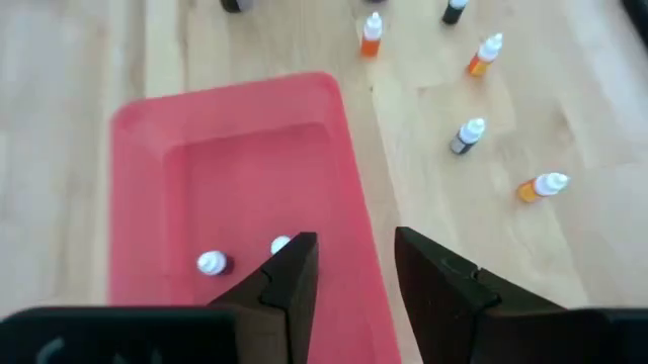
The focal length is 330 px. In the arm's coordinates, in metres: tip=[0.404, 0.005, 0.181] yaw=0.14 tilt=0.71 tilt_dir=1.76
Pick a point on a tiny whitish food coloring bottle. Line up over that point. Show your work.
Tiny whitish food coloring bottle: at (471, 130)
Spot straight below the gripper: (347, 278)
Offset right in the picture ≈ 0.110 m
Offset up in the picture ≈ 0.120 m
Picture right, in the arm's axes = (cos(yaw), sin(yaw)) = (cos(0.14), sin(0.14)) = (0.990, 0.140)
Picture up, in the arm's axes = (-sin(yaw), cos(yaw)) = (-0.140, 0.990)
Move = offset right * picture right + offset up * picture up = 0.110 * (0.990, 0.140) + 0.120 * (-0.140, 0.990) = (0.092, 0.134) m
New position = tip + move = (0.404, 0.005) + (0.092, 0.134) = (0.496, 0.139) m
Length of the move = sqrt(0.092^2 + 0.134^2) = 0.163 m
Lined up to begin with (within 0.02 m)? 0.163 >= 0.02, so no
